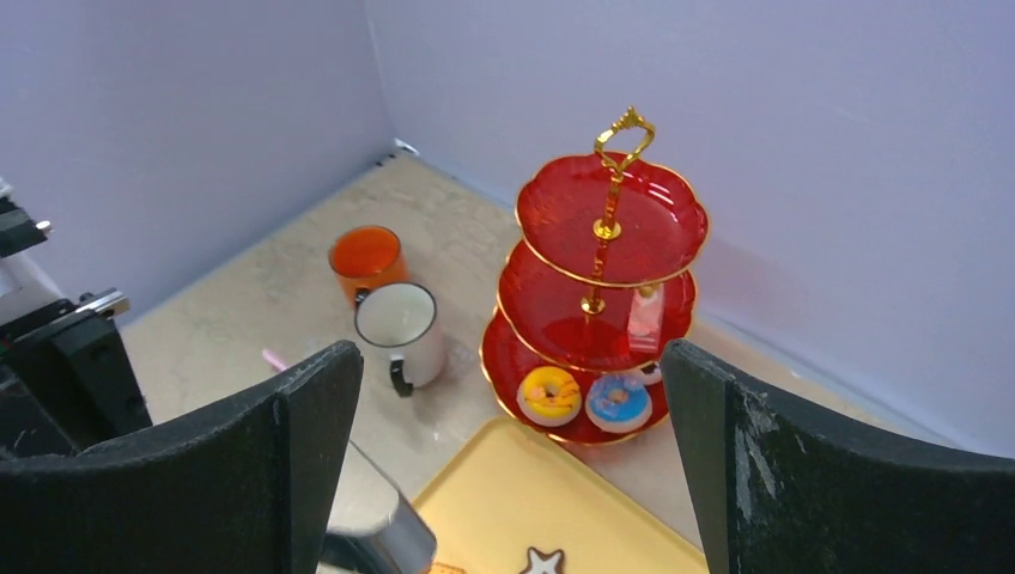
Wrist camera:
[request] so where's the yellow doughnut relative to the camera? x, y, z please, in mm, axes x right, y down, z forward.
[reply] (33, 104, 564)
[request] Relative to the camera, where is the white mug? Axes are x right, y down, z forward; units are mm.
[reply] (-135, 14, 583)
